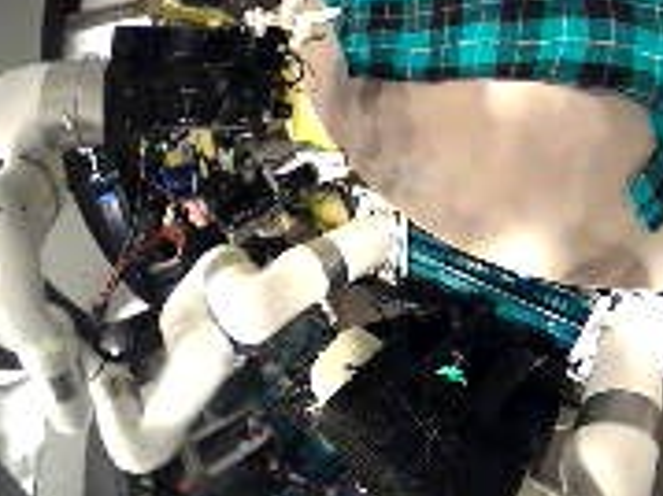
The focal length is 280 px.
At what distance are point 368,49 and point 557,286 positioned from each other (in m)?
0.409

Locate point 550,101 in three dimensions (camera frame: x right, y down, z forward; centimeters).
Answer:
(19.0, -13.3, 17.9)

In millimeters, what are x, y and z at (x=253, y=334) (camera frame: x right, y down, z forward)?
(-110, 119, 384)

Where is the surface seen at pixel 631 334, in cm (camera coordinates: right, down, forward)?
(33.0, 11.2, 19.3)

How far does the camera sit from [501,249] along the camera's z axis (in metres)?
0.285

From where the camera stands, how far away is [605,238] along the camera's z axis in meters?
0.181

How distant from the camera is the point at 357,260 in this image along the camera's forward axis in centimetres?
47.2

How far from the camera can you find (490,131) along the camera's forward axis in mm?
241

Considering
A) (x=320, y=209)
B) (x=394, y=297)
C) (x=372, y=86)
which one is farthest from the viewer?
(x=320, y=209)

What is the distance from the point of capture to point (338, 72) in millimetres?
388

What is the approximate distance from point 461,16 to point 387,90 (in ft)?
0.452

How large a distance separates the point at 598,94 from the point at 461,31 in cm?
15.1

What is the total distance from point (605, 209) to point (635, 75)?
0.123 meters

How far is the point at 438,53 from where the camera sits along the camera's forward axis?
24.4cm

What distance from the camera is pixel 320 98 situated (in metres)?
0.450

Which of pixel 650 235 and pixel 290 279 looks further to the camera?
pixel 290 279

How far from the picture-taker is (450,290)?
0.463m

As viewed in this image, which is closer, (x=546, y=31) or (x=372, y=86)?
(x=546, y=31)

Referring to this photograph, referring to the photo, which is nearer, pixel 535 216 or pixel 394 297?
pixel 535 216

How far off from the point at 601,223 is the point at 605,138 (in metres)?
0.081

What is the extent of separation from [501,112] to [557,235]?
5.50 inches

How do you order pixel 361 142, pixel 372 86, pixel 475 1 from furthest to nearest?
pixel 361 142 → pixel 372 86 → pixel 475 1

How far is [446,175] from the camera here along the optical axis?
310 mm
